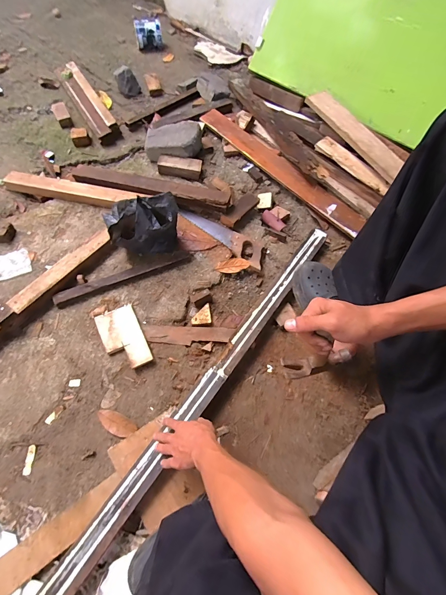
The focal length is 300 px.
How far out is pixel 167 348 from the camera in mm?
801

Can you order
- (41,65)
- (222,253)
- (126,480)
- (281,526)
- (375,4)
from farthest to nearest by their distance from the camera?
(41,65), (375,4), (222,253), (126,480), (281,526)

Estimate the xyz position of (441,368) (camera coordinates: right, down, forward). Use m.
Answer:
(0.297, 0.096, 0.407)

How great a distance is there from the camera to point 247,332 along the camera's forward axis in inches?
30.99

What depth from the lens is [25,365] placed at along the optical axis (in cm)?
75.2

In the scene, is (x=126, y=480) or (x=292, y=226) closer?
(x=126, y=480)

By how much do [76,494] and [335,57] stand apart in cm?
163.6

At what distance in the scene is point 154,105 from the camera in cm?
129.1

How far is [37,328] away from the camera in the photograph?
797 millimetres

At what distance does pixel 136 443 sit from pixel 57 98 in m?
1.42

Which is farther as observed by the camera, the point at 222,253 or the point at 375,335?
the point at 222,253

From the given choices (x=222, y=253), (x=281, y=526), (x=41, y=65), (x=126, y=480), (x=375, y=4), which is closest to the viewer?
(x=281, y=526)

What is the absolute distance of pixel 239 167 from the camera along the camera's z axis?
1145mm

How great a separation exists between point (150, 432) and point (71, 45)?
178.8 centimetres

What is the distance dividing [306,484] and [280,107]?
140.3cm

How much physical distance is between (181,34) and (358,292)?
173.5cm

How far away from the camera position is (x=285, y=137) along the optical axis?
3.607 ft

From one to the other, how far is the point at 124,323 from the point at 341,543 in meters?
0.66

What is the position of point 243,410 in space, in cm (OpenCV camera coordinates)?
(5.1, 28.0, 74.3)

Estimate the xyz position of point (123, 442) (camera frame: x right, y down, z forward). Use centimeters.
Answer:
(-22.1, 32.3, 67.0)

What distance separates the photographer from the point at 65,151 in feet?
3.76

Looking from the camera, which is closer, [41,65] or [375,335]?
[375,335]

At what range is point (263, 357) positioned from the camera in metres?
0.81
